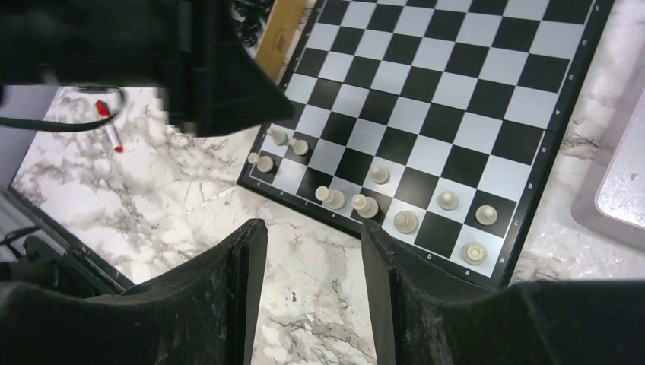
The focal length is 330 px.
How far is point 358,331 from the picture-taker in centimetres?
30.4

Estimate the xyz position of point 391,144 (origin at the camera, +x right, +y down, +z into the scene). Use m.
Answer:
(0.063, -0.037, 0.313)

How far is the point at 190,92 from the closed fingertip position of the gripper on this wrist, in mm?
126

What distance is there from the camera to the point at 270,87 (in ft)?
0.798

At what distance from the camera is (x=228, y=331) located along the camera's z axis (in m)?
0.093

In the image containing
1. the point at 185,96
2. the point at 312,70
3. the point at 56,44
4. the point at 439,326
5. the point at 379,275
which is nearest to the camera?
the point at 439,326

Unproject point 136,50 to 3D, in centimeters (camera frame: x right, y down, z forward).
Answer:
(-10.4, -7.4, 18.2)

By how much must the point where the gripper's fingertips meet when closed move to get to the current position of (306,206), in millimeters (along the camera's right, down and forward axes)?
(-13, 3, 184)

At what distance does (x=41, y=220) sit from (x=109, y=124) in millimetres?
194

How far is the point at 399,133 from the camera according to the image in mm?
312

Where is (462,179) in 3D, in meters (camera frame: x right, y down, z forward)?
(0.118, -0.005, 0.283)

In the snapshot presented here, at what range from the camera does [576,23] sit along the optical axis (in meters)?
0.274

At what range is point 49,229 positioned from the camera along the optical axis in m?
0.512

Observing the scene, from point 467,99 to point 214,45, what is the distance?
0.218 metres

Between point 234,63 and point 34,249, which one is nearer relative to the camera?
point 234,63

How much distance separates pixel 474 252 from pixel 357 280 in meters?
0.109

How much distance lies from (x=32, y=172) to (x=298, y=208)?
533 millimetres

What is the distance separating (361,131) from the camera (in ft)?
1.074

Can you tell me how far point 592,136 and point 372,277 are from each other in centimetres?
26.2

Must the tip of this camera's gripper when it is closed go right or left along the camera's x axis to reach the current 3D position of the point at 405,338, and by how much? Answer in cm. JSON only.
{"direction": "right", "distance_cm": 2.2}

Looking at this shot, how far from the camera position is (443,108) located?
0.301 m

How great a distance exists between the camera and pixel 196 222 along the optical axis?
40.3cm

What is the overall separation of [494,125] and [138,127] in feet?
1.531

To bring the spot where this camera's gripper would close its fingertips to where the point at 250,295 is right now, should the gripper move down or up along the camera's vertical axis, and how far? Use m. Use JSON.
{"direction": "down", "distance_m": 0.021}

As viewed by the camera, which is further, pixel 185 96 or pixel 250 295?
pixel 185 96

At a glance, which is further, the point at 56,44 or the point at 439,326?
the point at 56,44

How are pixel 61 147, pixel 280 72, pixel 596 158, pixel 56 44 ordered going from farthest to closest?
pixel 61 147
pixel 280 72
pixel 596 158
pixel 56 44
